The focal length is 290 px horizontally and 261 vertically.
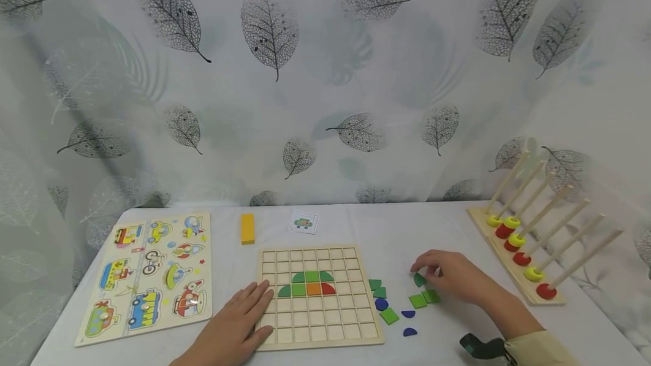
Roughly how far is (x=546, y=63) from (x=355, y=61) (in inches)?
15.37

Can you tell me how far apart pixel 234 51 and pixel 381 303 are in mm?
582

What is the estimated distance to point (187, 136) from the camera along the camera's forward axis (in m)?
0.63

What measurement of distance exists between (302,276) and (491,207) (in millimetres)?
513

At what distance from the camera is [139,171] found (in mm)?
658

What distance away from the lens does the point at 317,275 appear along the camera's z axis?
0.59m

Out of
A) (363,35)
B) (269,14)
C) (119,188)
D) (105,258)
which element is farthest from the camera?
(119,188)

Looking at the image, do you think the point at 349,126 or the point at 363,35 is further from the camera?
the point at 349,126

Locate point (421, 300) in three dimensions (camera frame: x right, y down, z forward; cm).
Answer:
(18.3, 25.0, 57.1)

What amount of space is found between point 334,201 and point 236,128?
33.1cm

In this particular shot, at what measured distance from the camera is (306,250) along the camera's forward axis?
2.116 ft

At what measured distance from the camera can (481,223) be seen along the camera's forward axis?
0.74 meters

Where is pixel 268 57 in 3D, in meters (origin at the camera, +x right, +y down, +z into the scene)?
(-0.104, -0.252, 0.521)

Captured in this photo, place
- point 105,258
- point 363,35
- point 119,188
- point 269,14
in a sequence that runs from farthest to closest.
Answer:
point 119,188, point 105,258, point 363,35, point 269,14

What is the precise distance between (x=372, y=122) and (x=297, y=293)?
423mm

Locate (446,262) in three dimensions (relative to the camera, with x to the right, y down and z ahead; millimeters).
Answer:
(212, 154, 530)

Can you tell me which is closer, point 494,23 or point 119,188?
point 494,23

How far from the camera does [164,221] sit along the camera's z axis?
0.68m

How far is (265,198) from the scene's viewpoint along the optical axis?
0.74m

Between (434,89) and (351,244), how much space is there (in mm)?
407

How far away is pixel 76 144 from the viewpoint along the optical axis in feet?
1.80

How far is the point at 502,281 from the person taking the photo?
2.023 ft

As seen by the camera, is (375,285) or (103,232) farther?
(103,232)
